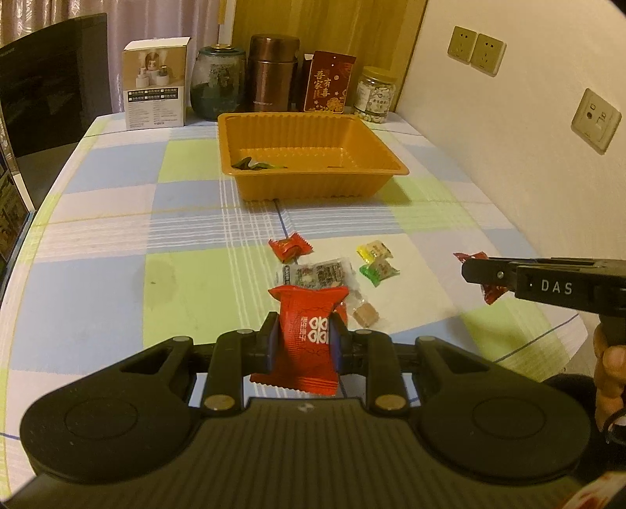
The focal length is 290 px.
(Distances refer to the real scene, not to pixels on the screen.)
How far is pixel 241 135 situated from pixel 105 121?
14.73 inches

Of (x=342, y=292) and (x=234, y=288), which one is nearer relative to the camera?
(x=342, y=292)

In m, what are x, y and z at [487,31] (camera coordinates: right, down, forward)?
(0.409, -0.485, 0.418)

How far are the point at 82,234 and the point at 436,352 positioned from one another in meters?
0.405

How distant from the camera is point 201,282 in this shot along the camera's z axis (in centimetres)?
29.7

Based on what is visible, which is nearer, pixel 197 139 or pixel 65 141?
pixel 197 139

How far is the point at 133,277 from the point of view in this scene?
11.07 inches

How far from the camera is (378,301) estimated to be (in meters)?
0.317

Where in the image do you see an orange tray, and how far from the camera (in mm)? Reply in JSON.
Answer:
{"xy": [313, 183], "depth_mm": 396}

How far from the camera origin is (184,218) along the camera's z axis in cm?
35.8

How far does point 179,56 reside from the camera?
1.411ft

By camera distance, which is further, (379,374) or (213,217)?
(213,217)

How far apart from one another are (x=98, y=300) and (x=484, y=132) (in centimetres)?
74.7

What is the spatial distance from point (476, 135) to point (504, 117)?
0.302ft

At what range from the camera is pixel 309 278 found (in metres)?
0.301

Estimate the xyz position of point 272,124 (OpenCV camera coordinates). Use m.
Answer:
(-0.060, -0.223, 0.495)

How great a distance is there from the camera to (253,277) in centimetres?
31.7

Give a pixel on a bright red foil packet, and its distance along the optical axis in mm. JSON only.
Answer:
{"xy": [307, 337], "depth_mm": 136}

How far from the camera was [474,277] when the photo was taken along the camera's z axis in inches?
7.09
